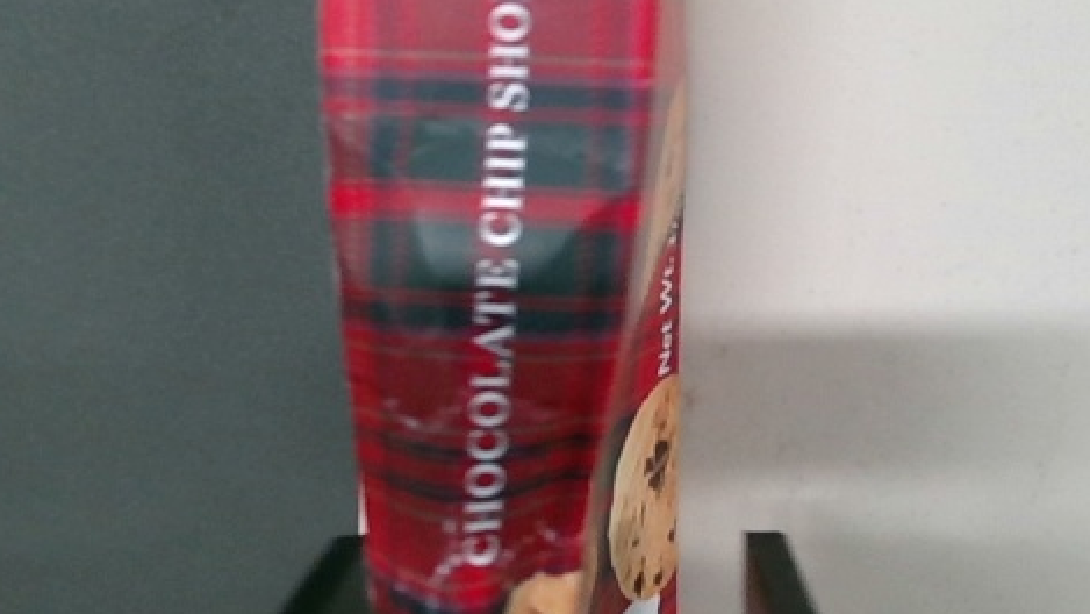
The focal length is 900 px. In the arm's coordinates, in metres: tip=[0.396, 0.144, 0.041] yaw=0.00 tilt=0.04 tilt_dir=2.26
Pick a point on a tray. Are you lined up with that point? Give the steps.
Tray: at (1021, 336)
Spot straight below the gripper: (551, 556)
Gap right in the image: about 0.098 m
Gap up in the image: about 0.032 m
Image right, in the arm's axes = (cos(yaw), sin(yaw)) = (cos(0.00), sin(0.00)) = (1.000, 0.000)
Image up, in the arm's axes = (-sin(yaw), cos(yaw)) = (0.000, 1.000)
Move = gap right * image right + gap up * image up = 0.098 * (1.000, 0.000) + 0.032 * (0.000, 1.000) = (0.098, 0.032) m
New position = tip + move = (0.396, 0.144) + (0.098, 0.032) = (0.494, 0.176) m
Distance to move = sqrt(0.098^2 + 0.032^2) = 0.103 m
Lined up (within 0.02 m)? 0.103 >= 0.02, so no
